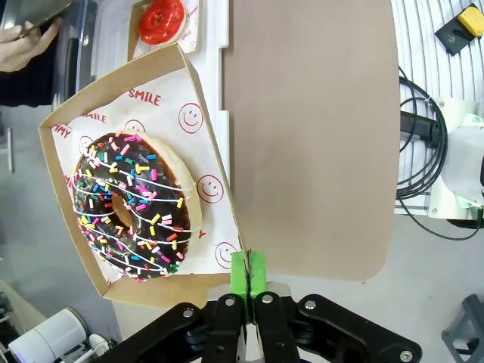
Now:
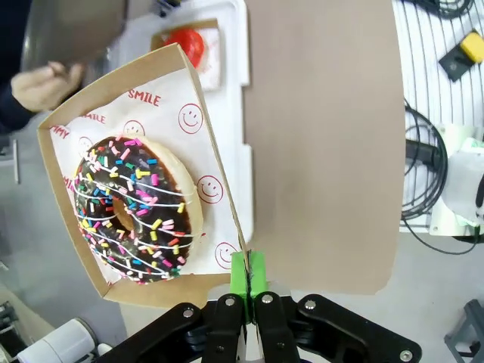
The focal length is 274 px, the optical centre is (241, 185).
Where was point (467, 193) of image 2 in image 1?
[470, 170]
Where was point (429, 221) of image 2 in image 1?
[428, 202]
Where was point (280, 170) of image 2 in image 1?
[261, 138]
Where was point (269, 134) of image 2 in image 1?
[250, 100]
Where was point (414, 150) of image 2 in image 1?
[410, 123]
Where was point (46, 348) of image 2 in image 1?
[37, 337]
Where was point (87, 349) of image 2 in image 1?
[78, 340]
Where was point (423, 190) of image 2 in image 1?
[421, 167]
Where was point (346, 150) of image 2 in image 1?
[334, 115]
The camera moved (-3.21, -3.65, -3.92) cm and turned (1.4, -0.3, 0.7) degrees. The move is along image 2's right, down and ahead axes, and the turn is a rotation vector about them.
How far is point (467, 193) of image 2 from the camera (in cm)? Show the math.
Match in image 1: (470, 170)
Lens distortion: too large to triangulate
Depth by eye ~ 35.7 cm
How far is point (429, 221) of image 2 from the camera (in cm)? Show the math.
Match in image 1: (428, 202)
Lens distortion: too large to triangulate
Depth by eye ~ 48.4 cm
